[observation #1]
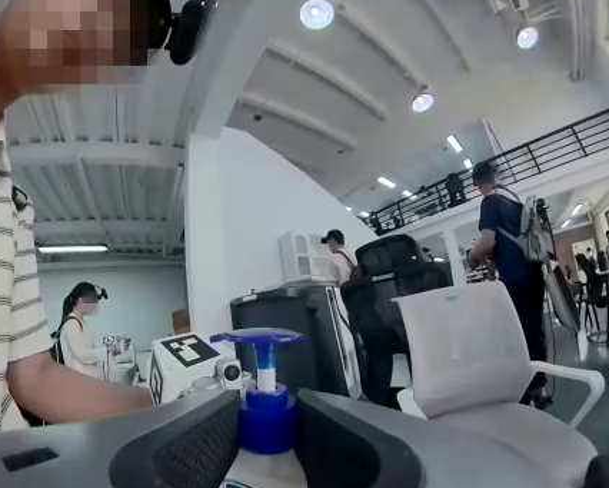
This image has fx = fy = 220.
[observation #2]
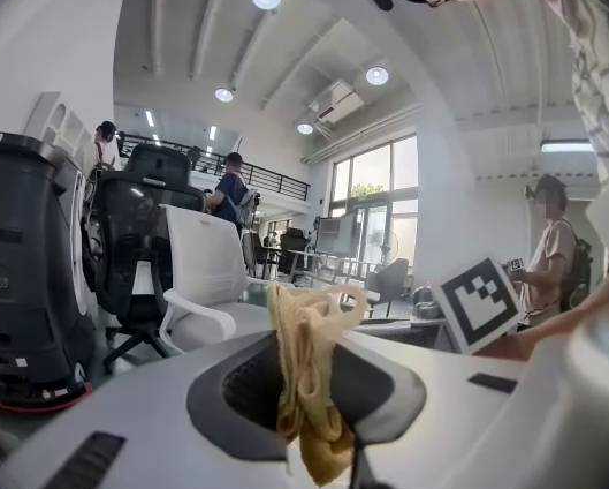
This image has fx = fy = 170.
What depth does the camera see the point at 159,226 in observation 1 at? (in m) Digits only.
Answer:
3.09
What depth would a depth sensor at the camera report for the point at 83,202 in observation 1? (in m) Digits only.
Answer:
1.98
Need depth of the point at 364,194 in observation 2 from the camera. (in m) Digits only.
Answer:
5.33
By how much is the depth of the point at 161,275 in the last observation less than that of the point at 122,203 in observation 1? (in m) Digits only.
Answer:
1.68
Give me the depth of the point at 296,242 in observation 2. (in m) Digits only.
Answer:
3.09
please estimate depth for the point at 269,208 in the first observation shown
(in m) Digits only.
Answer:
2.91
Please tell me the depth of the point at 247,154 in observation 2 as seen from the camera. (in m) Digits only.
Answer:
5.83
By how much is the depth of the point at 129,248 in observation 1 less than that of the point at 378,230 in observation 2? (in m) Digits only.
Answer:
1.55
